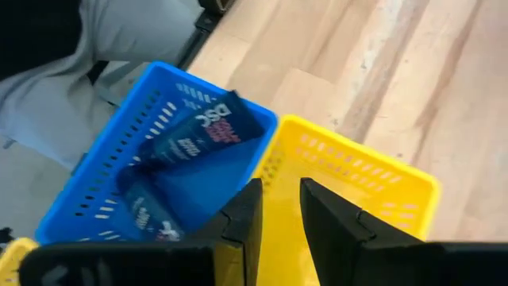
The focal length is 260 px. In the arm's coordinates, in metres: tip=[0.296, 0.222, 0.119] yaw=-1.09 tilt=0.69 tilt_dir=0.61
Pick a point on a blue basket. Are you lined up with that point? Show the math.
Blue basket: at (119, 143)
Going straight down, the gripper lands at: (282, 209)
Error right in the image ≈ -0.125 m
Error up in the image ≈ 0.048 m
Image right, in the arm's axes = (cos(yaw), sin(yaw)) = (cos(-1.09), sin(-1.09)) = (0.462, -0.887)
Image up, in the arm's axes = (-sin(yaw), cos(yaw)) = (0.887, 0.462)
Move = error right * image right + error up * image up = -0.125 * (0.462, -0.887) + 0.048 * (0.887, 0.462) = (-0.015, 0.133) m
New position = tip + move = (0.296, 0.222) + (-0.015, 0.133) = (0.281, 0.355) m
Distance to move = sqrt((-0.015)^2 + 0.133^2) = 0.134 m
Lined up (within 0.02 m)? 0.134 >= 0.02, so no
